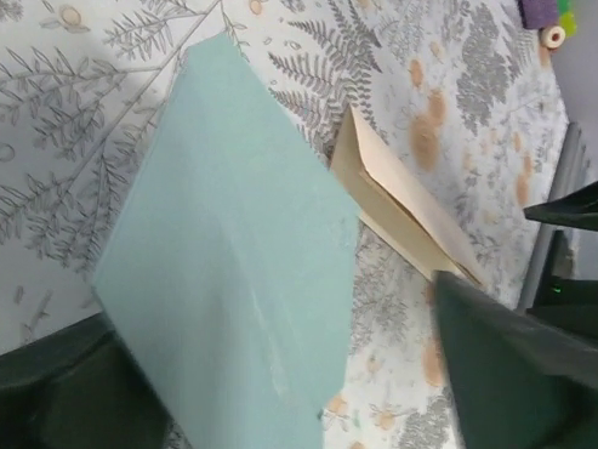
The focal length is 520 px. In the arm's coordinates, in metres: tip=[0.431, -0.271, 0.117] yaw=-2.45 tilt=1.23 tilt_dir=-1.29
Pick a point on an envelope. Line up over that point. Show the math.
Envelope: at (405, 216)
Where the gripper would land: (123, 288)
Offset right in the image ≈ 0.188 m
Offset up in the image ≈ 0.052 m
Image right, in the arm's axes = (cos(yaw), sin(yaw)) = (cos(-2.45), sin(-2.45)) = (-0.770, -0.638)
Image up, in the arm's axes = (-sin(yaw), cos(yaw)) = (0.638, -0.770)
Move = offset right * image right + offset up * image up = 0.188 * (-0.770, -0.638) + 0.052 * (0.638, -0.770) = (-0.112, -0.160) m
Target = tip + move = (0.431, -0.271) + (-0.112, -0.160) = (0.319, -0.431) m
Length of the move = sqrt((-0.112)^2 + (-0.160)^2) = 0.195 m
Lined up already (within 0.02 m)? 0.195 >= 0.02, so no
